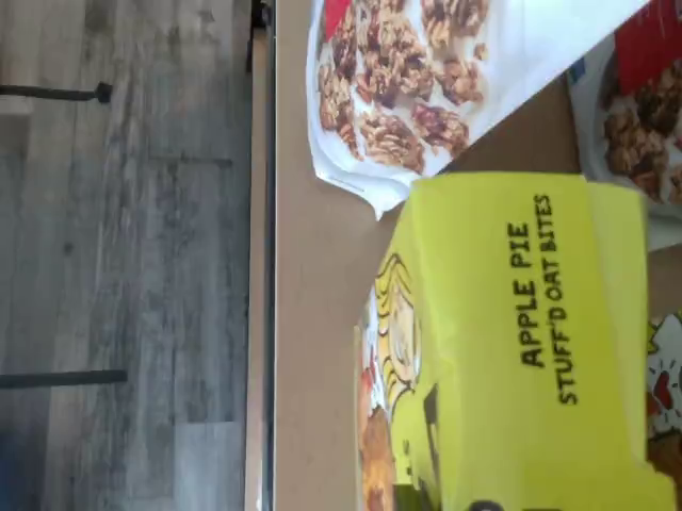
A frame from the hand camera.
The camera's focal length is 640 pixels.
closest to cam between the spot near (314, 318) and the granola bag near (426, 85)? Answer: The granola bag.
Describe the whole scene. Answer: The camera looks at a brown surface holding several food packages, including a yellow one with black lettering and white bags with pictures of nutty clusters. To the left, past the edge of the surface, there is a grey wood-look floor with a couple of thin dark bars above it.
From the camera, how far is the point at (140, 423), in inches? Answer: Roughly 36.4 inches.
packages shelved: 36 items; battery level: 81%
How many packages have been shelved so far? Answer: So far, 36 items have been shelved.
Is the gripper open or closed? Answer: Can't tell; no gripper clearly visible
